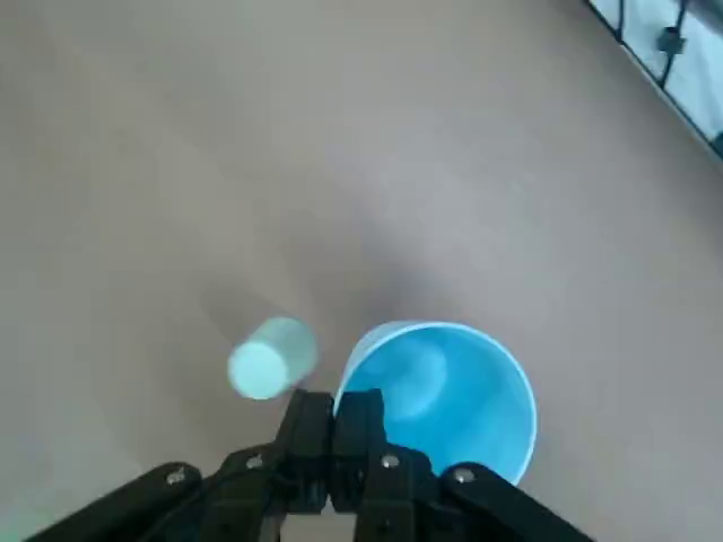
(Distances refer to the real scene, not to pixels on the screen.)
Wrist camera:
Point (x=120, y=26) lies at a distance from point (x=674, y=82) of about 58.8 cm.
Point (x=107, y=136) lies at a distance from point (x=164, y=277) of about 17.7 cm.
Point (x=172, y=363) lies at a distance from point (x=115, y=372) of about 7.5 cm.
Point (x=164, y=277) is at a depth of 50.3 cm.
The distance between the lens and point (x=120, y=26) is 49.3 cm.
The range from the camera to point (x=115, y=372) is 51.9 cm.
